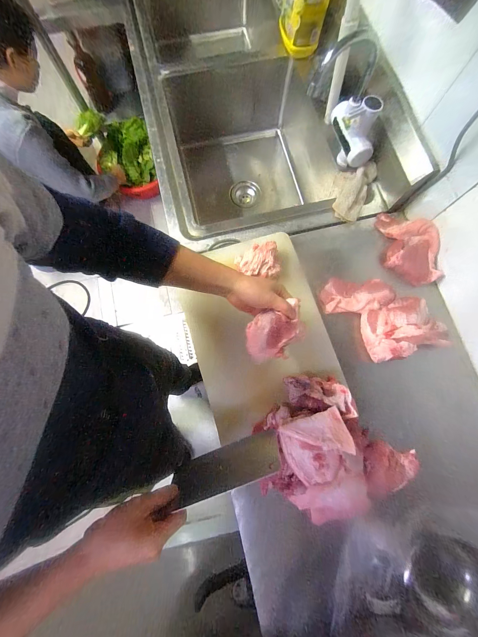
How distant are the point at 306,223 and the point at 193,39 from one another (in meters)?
1.12

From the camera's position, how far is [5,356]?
19.3 centimetres

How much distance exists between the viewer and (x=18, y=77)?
839 mm

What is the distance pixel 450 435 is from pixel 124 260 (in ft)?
2.40

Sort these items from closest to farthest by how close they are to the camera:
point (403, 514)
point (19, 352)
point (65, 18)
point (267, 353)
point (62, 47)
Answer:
point (19, 352)
point (267, 353)
point (403, 514)
point (65, 18)
point (62, 47)

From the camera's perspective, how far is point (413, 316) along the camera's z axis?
1.745 feet

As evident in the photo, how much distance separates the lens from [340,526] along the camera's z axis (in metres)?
0.48

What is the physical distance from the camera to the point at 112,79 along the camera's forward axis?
141.3 cm

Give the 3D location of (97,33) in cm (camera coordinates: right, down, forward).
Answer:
(-68.5, -138.5, 124.2)

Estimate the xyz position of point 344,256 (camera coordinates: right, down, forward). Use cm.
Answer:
(26.2, -15.3, 63.2)

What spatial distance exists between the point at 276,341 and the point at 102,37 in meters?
1.80

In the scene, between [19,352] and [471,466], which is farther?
[471,466]

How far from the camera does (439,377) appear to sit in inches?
22.42

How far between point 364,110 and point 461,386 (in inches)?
24.65

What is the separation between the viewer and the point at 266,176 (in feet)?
3.14

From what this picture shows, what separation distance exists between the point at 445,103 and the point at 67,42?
162.8 centimetres

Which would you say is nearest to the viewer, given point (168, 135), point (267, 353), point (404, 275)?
point (267, 353)

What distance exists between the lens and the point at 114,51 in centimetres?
131.5

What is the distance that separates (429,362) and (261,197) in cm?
74.9

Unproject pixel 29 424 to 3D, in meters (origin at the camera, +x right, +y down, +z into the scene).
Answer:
(-0.169, 0.086, 0.207)

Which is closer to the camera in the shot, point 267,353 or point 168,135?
point 267,353

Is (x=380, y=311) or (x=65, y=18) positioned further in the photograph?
(x=65, y=18)

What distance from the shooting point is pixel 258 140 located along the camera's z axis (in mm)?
972
